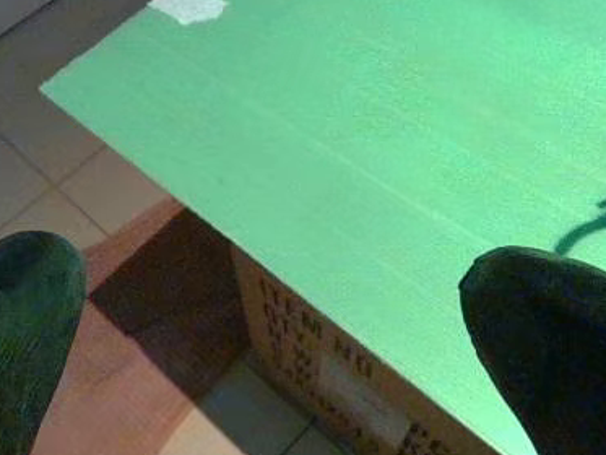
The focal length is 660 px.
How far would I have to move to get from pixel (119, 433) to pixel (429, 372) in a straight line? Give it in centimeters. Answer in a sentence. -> Measured point to point, pixel (119, 433) and pixel (429, 372) are 61 cm apart.
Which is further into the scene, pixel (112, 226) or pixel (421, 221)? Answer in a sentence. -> From the camera's viewpoint, the farther of pixel (112, 226) and pixel (421, 221) is pixel (112, 226).
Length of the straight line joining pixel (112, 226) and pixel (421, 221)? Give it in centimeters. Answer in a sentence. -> The vector from pixel (112, 226) to pixel (421, 221) has a length of 67 cm.
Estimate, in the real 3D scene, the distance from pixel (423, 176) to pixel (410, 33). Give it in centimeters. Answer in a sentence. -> The real-world distance between pixel (423, 176) and pixel (410, 33) is approximately 11 cm.
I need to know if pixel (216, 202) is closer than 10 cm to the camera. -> No
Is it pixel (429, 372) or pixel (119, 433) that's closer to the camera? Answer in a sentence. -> Of pixel (119, 433) and pixel (429, 372), the one nearer the lens is pixel (429, 372).
